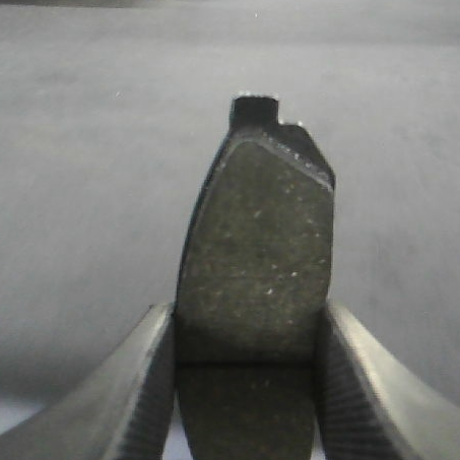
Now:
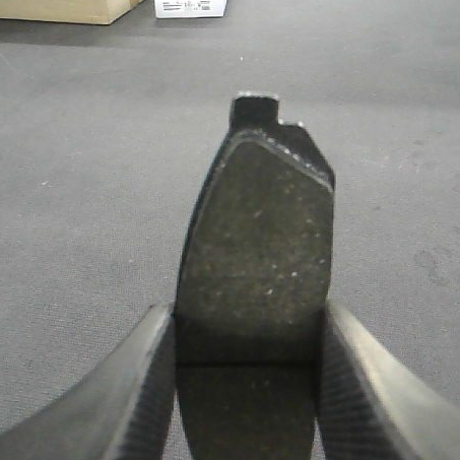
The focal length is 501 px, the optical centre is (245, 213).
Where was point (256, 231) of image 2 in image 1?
moved
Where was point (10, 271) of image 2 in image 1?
[105, 140]
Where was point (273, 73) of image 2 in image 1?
[283, 24]
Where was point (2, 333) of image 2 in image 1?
[109, 170]
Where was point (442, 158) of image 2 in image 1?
[414, 75]
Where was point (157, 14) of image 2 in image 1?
out of view
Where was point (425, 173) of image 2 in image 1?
[401, 83]
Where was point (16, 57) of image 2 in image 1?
[70, 15]
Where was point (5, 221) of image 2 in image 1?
[93, 115]
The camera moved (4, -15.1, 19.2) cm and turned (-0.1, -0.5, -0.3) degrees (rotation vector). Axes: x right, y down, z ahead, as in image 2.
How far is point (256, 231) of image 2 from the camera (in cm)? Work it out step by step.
Match in image 1: it moved, so can't triangulate
Estimated depth ≈ 11.7 cm
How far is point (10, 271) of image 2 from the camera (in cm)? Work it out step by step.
Match in image 1: (105, 140)
Lens distortion: small
With the camera's turn undone = (105, 140) rotated by (0.1, 0.5, 0.3) degrees = (110, 139)
Shift in y = 139 - 271 = -132 px
Pixels from centre = 139 - 213 = -74 px
Depth = (focal length · move down - pixels from centre · move ahead) / shift = (501 · (-15.1) - (-74) · 19.2) / (-132) = (-7565.1 - (-1420.8)) / (-132) = -6144.3 / (-132) = 46.5 cm
